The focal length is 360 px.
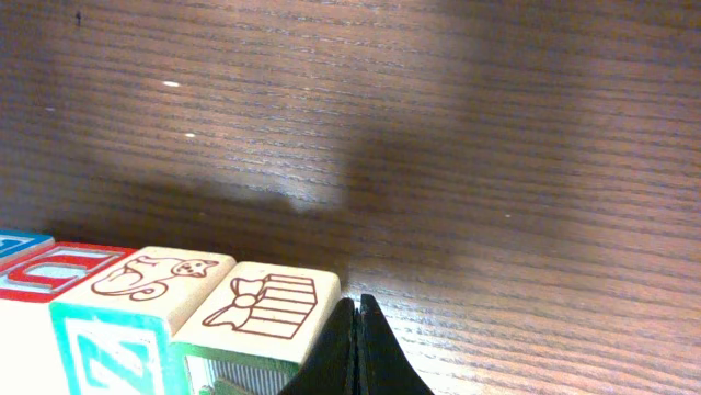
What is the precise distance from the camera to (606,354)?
0.374ft

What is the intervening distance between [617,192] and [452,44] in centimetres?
6.8

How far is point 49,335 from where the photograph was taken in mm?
86

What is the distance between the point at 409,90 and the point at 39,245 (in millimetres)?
129

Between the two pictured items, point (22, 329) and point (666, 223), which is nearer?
point (22, 329)

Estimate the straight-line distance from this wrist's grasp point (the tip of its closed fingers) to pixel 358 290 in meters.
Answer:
0.024

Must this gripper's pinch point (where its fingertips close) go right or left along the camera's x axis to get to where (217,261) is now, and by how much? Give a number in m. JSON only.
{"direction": "left", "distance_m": 0.039}

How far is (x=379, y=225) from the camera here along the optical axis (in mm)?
115

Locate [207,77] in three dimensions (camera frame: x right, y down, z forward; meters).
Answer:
(-0.045, -0.039, 0.115)

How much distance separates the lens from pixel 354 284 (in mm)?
118

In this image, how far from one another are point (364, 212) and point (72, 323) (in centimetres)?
8.2

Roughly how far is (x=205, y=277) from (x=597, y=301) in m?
0.121

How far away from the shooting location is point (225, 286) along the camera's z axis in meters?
0.098

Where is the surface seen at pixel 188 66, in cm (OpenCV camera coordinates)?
(-5.2, -4.2, 11.5)

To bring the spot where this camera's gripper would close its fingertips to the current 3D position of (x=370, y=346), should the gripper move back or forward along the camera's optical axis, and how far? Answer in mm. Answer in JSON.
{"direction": "back", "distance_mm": 28}

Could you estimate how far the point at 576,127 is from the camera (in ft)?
0.354

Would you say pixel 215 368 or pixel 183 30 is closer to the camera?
pixel 215 368

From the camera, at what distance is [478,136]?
0.110m

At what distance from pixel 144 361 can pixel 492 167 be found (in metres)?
0.108

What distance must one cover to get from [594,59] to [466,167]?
49mm

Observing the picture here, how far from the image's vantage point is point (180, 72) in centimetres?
11.6

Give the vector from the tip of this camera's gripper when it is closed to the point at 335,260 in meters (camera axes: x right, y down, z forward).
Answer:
(-0.004, -0.014, 0.023)

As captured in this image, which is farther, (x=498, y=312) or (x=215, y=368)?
(x=498, y=312)

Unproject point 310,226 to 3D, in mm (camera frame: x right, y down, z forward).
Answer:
(-12, 10, 117)

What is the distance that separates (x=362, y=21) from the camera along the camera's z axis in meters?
0.110
